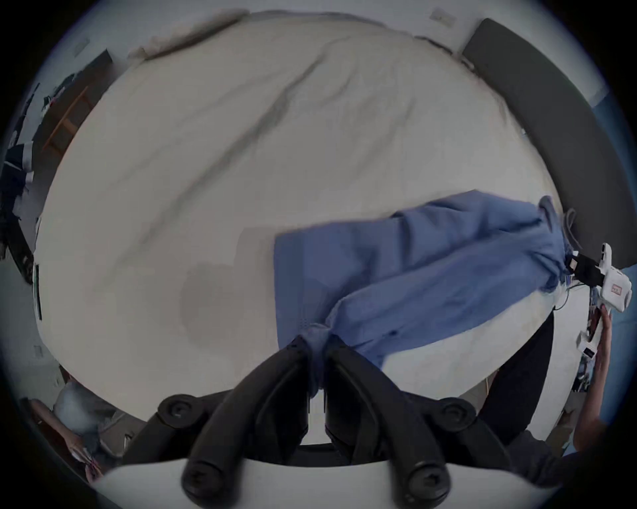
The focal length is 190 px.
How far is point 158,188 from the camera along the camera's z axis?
152 millimetres

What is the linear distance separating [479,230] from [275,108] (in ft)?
0.999

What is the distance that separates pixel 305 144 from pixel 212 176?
0.103 meters

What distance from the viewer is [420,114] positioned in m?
0.219

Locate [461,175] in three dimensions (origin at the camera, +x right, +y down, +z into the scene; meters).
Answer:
(0.202, -0.114, 0.203)

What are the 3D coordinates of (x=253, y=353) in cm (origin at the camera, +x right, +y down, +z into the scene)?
(-5.4, 8.1, 13.6)

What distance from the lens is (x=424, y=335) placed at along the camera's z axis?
6.82 inches

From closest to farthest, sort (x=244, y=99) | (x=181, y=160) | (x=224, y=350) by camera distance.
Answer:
(x=224, y=350)
(x=181, y=160)
(x=244, y=99)

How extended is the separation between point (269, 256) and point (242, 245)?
0.026 metres

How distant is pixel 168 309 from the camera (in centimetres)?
13.3

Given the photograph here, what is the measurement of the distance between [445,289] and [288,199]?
0.606ft

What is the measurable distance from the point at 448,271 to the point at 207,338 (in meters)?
0.243

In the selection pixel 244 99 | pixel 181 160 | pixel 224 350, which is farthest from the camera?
pixel 244 99

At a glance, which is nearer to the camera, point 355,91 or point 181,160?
point 181,160

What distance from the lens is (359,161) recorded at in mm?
182

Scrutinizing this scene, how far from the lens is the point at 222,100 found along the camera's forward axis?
0.183 metres

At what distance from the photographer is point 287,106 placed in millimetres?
189

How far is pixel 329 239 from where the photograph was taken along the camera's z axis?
0.532 feet

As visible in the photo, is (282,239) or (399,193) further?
(399,193)

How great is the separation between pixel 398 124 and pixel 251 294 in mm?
276

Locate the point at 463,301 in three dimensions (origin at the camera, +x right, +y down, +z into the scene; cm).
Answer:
(16.9, 5.4, 17.4)

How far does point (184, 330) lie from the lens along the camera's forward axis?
132 mm

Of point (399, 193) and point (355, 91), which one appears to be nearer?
point (399, 193)
